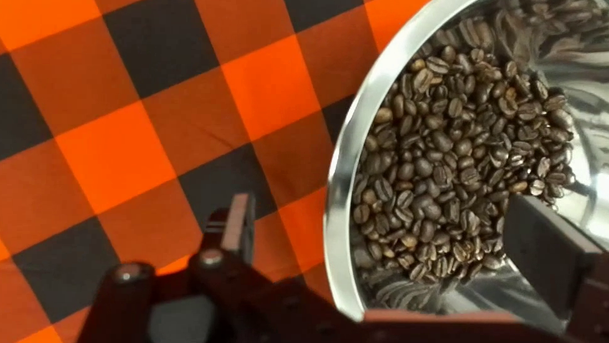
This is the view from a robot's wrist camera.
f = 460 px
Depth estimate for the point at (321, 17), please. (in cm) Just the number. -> 22.5
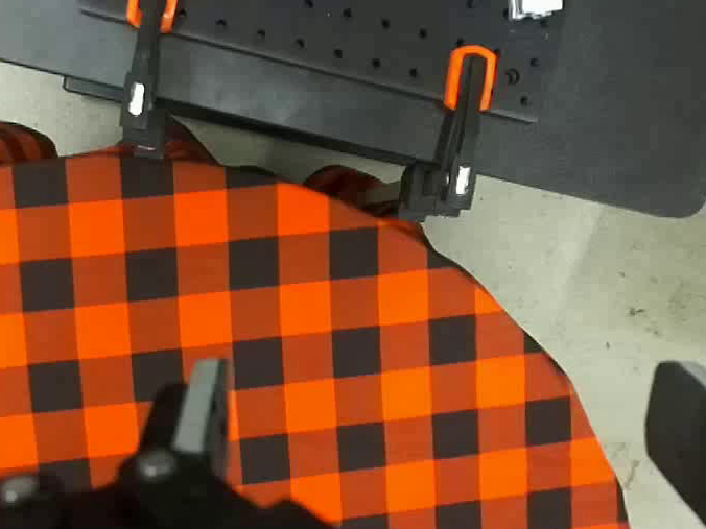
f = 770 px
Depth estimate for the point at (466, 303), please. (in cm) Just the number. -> 63.5
